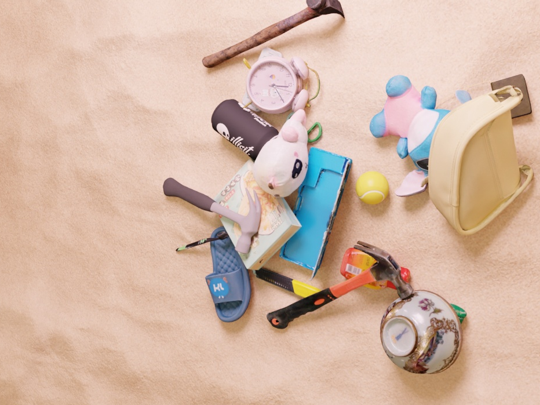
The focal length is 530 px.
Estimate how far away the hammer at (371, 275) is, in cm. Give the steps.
Opposite edges: (266, 318), (409, 283)
Real size across the view ≈ 29.6 cm
Apparent size = √((409 - 266)² + (318 - 283)²) = 147 px
Depth = focal length × real size / apparent size = 530 × 29.6 / 147 = 106.7 cm
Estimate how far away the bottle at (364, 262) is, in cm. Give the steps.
Opposite edges: (343, 256), (409, 282)
Real size across the view ≈ 14.1 cm
Apparent size = √((409 - 343)² + (282 - 256)²) = 71 px
Depth = focal length × real size / apparent size = 530 × 14.1 / 71 = 105.3 cm
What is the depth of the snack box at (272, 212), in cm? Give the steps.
Opposite edges: (224, 185), (280, 249)
Real size across the view ≈ 17.9 cm
Apparent size = √((280 - 224)² + (249 - 185)²) = 85 px
Depth = focal length × real size / apparent size = 530 × 17.9 / 85 = 111.6 cm
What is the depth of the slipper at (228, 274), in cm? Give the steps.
Opposite edges: (212, 240), (238, 319)
Real size across the view ≈ 18.1 cm
Apparent size = √((238 - 212)² + (319 - 240)²) = 83 px
Depth = focal length × real size / apparent size = 530 × 18.1 / 83 = 115.6 cm
